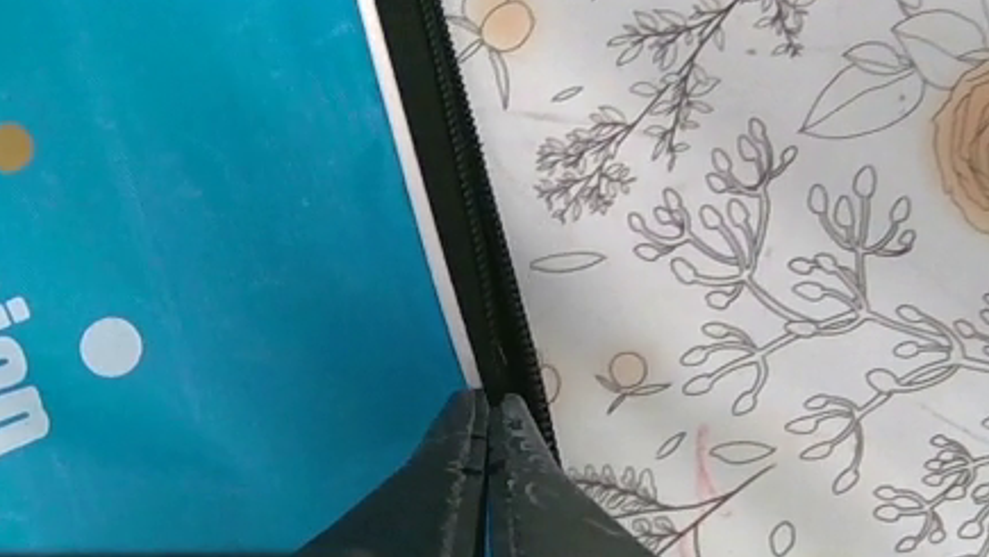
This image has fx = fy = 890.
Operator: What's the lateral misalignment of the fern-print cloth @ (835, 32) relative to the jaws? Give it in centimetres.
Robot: That's 6.7cm to the right.
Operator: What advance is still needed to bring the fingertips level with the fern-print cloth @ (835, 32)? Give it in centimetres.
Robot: 6.9cm forward.
